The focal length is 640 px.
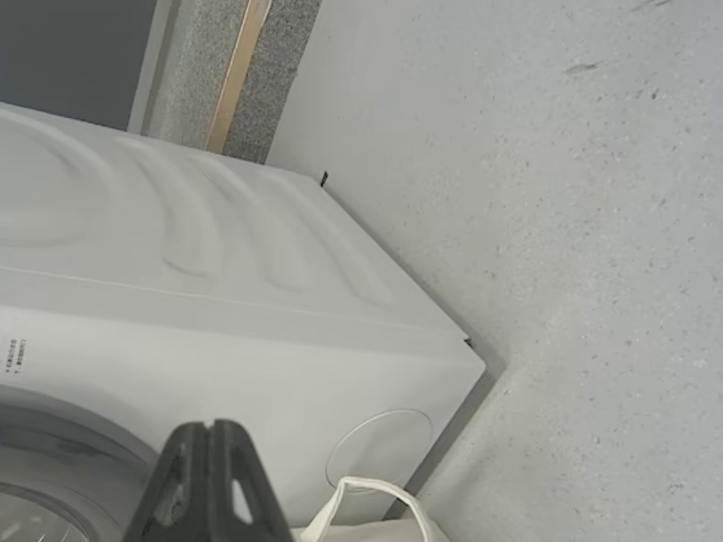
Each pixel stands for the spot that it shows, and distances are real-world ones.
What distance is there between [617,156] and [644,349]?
168 mm

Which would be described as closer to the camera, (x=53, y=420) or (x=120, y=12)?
(x=53, y=420)

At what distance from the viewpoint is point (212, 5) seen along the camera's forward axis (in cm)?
107.4

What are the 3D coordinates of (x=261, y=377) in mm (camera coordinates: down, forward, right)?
(87, 520, -81)

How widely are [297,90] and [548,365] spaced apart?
675 millimetres

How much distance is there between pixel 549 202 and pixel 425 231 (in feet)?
0.536

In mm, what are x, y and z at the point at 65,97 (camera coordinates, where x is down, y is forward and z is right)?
(-343, 1194, -568)

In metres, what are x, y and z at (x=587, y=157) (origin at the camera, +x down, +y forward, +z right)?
(-0.097, 0.634, 0.192)

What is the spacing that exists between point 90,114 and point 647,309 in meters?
1.063

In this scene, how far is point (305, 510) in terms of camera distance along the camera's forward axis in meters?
0.635

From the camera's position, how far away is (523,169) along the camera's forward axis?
689 mm

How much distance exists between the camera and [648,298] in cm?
55.8

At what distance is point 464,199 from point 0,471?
54.2cm

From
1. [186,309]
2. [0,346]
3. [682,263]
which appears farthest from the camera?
[682,263]

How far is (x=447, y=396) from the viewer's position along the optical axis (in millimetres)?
635

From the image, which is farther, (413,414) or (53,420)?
(413,414)

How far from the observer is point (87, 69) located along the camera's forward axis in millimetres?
1195

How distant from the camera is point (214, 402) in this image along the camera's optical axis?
1.673 feet

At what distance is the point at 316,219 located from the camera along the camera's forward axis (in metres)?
0.776

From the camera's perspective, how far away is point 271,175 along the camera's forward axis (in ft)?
2.783

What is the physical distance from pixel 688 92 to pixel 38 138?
56.6 cm

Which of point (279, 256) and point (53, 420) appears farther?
point (279, 256)

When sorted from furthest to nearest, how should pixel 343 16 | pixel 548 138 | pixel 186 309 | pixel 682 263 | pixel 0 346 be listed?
pixel 343 16 → pixel 548 138 → pixel 682 263 → pixel 186 309 → pixel 0 346
